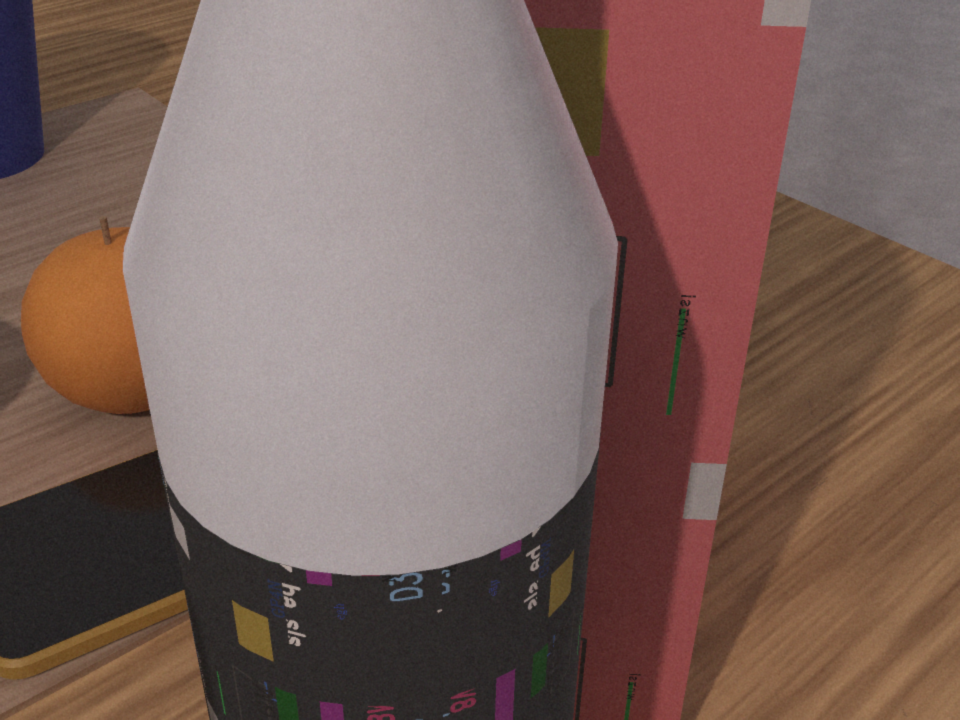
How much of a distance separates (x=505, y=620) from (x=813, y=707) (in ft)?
0.60

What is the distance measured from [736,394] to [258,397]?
0.12 meters

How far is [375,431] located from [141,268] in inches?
1.63

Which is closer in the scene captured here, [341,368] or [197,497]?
[341,368]

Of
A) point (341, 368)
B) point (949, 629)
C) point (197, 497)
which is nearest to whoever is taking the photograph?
point (341, 368)

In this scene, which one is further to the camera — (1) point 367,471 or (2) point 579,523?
(2) point 579,523

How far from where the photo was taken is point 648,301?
23.2cm

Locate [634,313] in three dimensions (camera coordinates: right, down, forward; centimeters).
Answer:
(3.1, -0.9, 23.4)

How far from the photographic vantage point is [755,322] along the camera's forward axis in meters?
0.50

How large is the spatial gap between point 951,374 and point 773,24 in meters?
0.31

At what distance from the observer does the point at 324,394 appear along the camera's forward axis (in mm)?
152

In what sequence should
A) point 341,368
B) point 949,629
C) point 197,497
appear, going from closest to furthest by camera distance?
1. point 341,368
2. point 197,497
3. point 949,629

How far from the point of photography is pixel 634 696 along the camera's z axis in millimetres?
303

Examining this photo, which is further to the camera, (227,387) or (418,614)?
(418,614)

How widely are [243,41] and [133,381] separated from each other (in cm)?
27.9

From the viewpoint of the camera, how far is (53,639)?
33.8 centimetres

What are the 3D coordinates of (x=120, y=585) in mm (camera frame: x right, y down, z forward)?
(-110, 69, 355)

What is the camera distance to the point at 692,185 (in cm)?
21.7

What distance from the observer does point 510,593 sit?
18.4 centimetres

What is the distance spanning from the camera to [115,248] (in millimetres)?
407

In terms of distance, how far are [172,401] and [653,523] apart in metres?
0.13

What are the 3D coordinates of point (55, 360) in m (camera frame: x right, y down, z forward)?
(-0.147, 0.000, 0.401)

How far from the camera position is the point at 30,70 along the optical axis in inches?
22.72
